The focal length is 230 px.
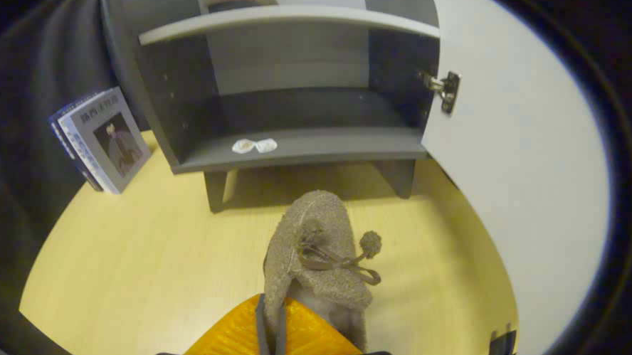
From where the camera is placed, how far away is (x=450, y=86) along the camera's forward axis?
0.212 m

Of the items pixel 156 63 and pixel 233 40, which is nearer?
pixel 156 63

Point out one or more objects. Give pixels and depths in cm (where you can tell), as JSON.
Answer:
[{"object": "small dark grey shoe cabinet", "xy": [283, 86], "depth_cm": 52.6}, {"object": "pale wooden counter", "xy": [133, 264], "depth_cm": 26.6}, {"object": "grey-brown fuzzy shoe", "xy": [315, 257]}, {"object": "pale shelf", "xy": [290, 19]}]

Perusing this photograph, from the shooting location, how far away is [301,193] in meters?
0.406

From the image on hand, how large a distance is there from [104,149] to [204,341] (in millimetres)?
510

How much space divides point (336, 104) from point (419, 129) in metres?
0.162

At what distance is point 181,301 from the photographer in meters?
0.233

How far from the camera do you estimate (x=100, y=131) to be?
32.6 centimetres

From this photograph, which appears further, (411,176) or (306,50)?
(306,50)

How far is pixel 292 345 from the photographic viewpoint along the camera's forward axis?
0.249 ft

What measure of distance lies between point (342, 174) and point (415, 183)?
0.484 feet

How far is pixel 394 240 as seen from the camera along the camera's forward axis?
1.094 feet

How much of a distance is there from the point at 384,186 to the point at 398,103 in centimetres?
18.4

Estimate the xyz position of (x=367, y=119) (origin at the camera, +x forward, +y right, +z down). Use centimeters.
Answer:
(37.2, 8.7, -11.2)

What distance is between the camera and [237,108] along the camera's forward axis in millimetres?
414

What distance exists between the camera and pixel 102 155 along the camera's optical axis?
0.340 meters

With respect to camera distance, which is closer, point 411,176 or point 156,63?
point 156,63

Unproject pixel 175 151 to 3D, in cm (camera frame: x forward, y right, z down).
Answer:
(26.1, -17.7, -4.4)
